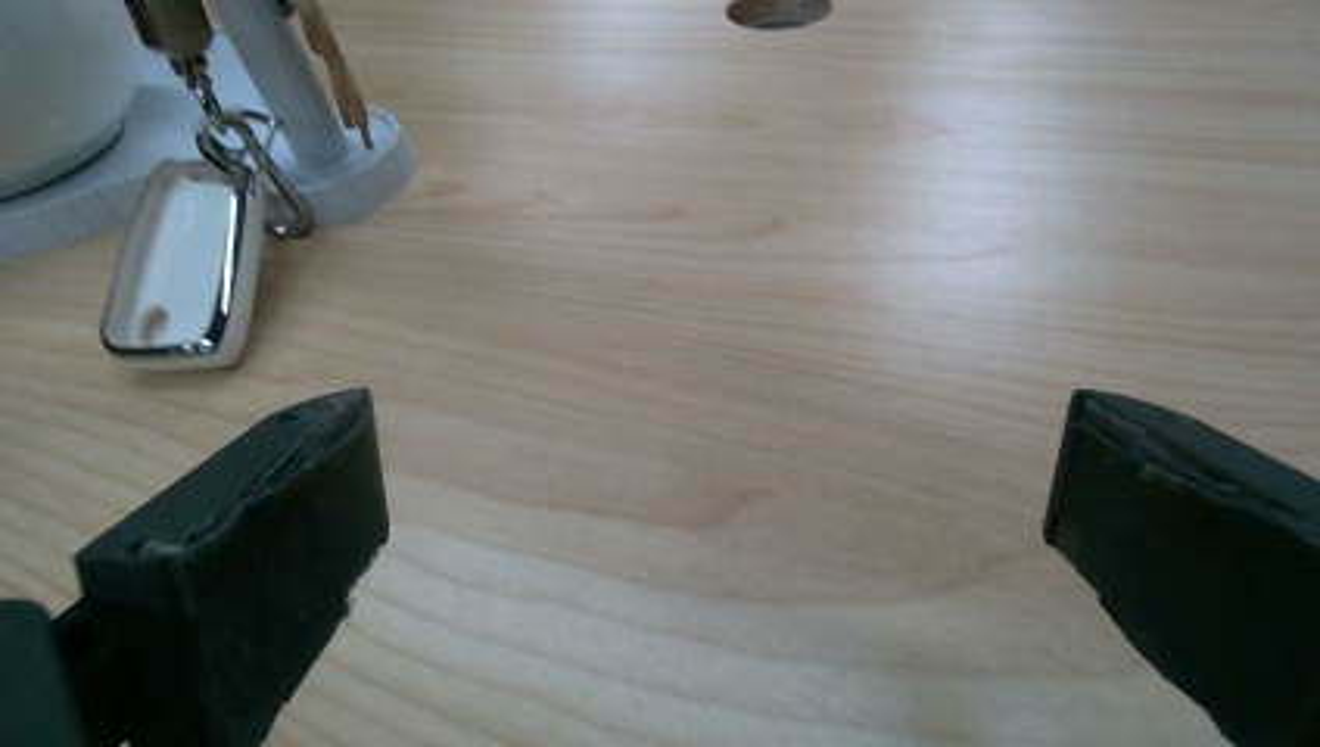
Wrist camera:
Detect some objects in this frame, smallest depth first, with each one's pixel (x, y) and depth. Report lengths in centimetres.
- white silver key fob: [182, 294], 19.4 cm
- brown wooden stick: [353, 110], 22.4 cm
- gray plastic stand: [163, 119], 28.2 cm

